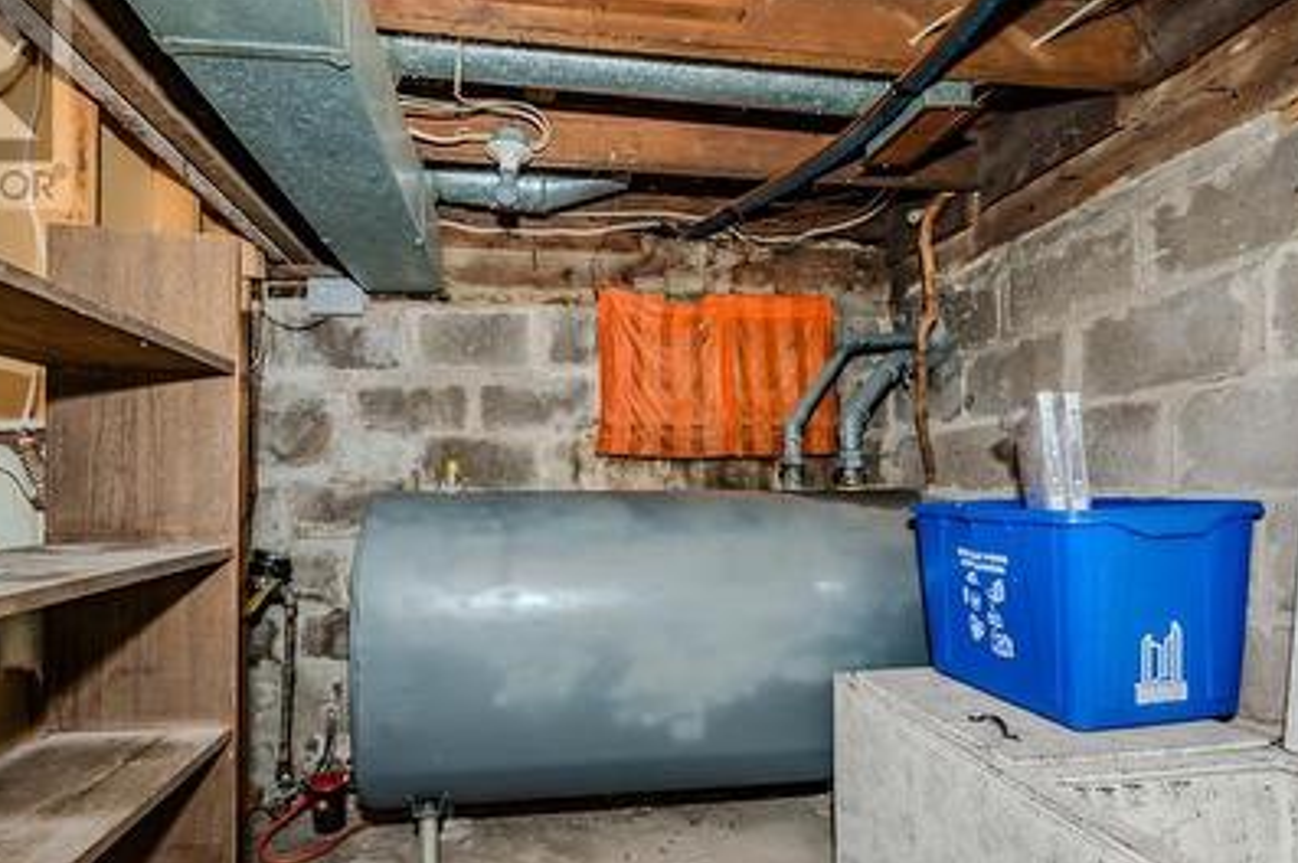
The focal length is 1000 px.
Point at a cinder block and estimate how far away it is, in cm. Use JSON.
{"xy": [1296, 426], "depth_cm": 138.8}
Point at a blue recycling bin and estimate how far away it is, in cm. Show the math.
Location: (1090, 606)
Opposite edges: (923, 590), (1244, 622)
Span in the image = √((1244 − 923)² + (622 − 590)²) = 323 px
Physical span ≈ 45.8 cm
Depth = focal length × physical span / span in the image = 1000 × 45.8 / 323 = 141.8 cm
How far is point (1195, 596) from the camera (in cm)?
142.9
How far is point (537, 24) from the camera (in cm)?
136.9
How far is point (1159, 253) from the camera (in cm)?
162.2
